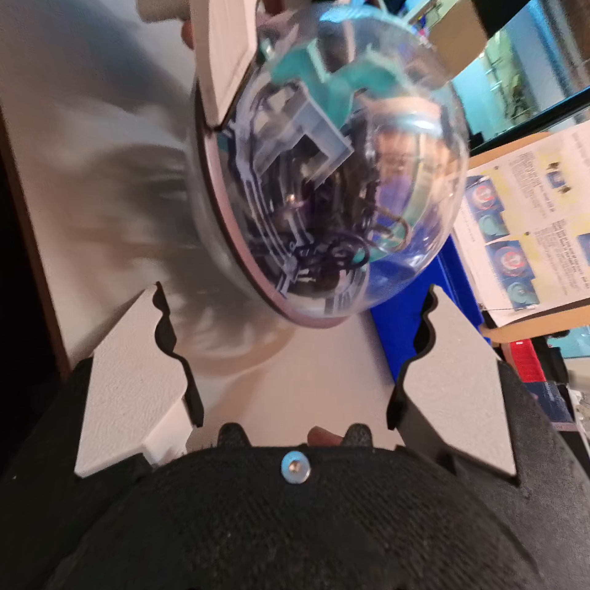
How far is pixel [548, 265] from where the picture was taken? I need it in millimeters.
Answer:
It's about 427 mm away.
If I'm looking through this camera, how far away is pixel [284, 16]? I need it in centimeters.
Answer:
It's roughly 9.7 cm from the lens.
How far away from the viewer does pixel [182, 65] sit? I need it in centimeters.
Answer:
It's about 21.2 cm away.
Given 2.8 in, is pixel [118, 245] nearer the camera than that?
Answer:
no
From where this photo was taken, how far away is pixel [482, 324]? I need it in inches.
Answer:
Maybe 17.5 in.
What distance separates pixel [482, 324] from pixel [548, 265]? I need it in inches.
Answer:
Approximately 5.7 in.
